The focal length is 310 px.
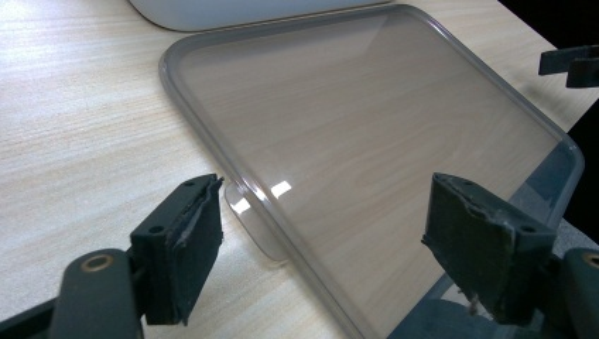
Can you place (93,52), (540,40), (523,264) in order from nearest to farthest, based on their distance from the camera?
(523,264)
(93,52)
(540,40)

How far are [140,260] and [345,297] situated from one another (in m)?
0.101

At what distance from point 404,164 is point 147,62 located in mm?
172

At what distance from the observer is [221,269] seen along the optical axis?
127mm

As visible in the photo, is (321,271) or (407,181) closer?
(321,271)

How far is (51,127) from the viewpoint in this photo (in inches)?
5.29

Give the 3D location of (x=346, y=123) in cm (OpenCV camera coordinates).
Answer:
(3.2, -3.1, 20.9)

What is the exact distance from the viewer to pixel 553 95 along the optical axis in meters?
0.395

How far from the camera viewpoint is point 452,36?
0.373m

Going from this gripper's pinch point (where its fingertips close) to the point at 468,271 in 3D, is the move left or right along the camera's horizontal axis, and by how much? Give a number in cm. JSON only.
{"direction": "right", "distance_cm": 3.4}

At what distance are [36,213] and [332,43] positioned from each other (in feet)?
0.759

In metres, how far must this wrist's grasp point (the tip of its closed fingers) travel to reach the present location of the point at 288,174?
0.056

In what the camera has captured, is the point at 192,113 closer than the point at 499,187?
Yes

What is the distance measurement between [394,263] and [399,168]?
0.221 ft

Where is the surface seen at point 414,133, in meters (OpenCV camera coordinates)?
(0.087, -0.028, 0.232)

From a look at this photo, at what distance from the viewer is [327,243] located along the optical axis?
0.500 feet

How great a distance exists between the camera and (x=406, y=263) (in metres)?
0.163

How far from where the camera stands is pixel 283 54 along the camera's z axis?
22.6cm

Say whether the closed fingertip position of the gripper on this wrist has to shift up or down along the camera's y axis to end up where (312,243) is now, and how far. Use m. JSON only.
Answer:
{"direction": "down", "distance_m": 0.029}

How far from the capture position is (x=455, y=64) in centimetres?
33.3

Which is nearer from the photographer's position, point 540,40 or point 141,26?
point 141,26

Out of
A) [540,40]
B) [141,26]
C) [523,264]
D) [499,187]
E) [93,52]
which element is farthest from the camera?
[540,40]

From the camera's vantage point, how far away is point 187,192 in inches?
3.27

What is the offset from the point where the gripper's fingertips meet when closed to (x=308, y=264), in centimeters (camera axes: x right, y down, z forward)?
(-0.5, 3.7, 2.9)

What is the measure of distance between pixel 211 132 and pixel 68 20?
0.343 feet

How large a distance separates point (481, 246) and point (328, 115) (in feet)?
0.479

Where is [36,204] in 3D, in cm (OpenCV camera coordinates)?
(-10.1, 1.3, 11.6)
